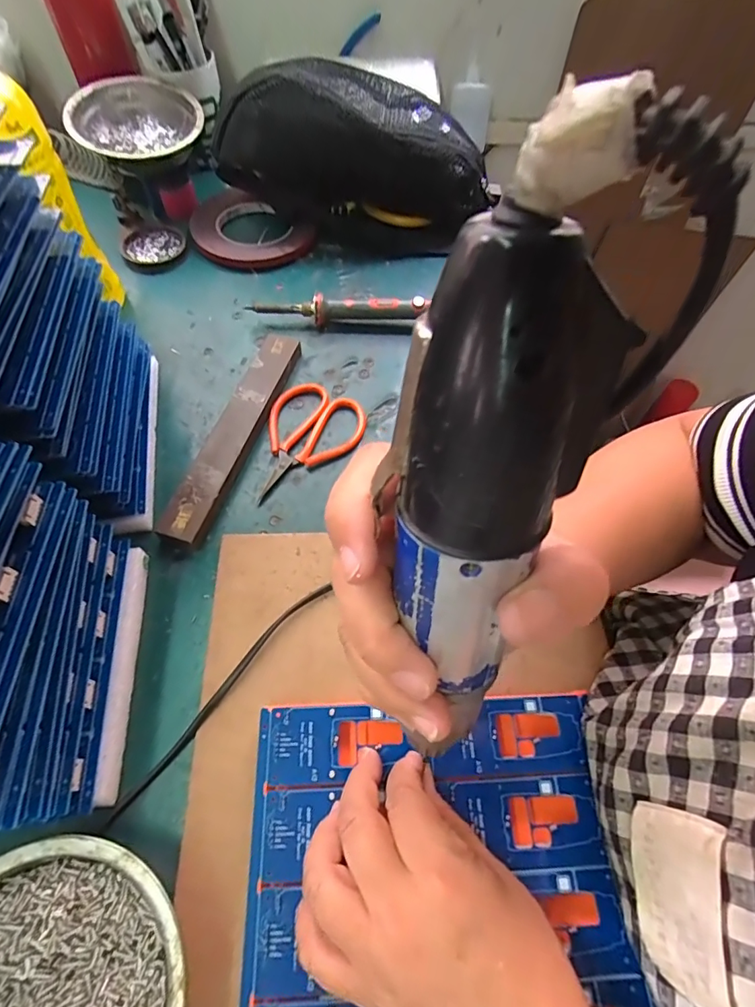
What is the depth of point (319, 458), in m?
0.381
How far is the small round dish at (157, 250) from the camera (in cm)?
50.0
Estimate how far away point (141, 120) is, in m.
0.470
